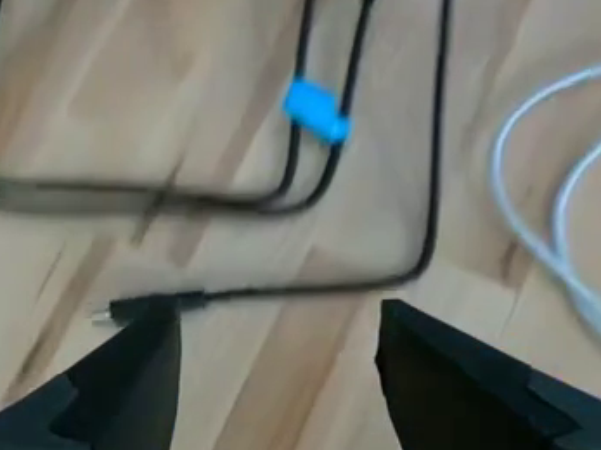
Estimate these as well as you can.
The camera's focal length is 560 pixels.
[request] Camera distance of point 104,279? No need to be exact.
[reply] Along the camera's viewing axis, point 104,279 is 24 cm out.
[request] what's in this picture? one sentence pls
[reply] Some cables on a wooden surface, seen from above between two dark gripper fingers.
[request] Give the 3D distance separating point 104,279 and the blue tag at 316,109. No need to be exact.
[reply] The estimated distance from the blue tag at 316,109 to point 104,279 is 12 cm.
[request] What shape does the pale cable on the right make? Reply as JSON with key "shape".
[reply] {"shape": "curved loop"}
[request] Tell me the distance between point 201,243 and point 383,175. No need to be exact.
[reply] A straight line from point 201,243 to point 383,175 would be 8 cm long.
[request] camera to point 510,372 distance pls
No need to be exact.
[reply] Relative to the camera, point 510,372 sits at a depth of 8 cm.
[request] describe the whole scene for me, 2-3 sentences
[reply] A wrist or hand-held camera looks down at a wood-grain surface with black cables lying across it, one ending in a plug with a metal tip. A bright blue clip or tag sits around two of the black cable runs, and a pale cable curves in from the right. Two dark gripper fingers show at the bottom corners.
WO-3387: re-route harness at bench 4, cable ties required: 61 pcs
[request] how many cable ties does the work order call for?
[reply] It calls for 61 pcs.
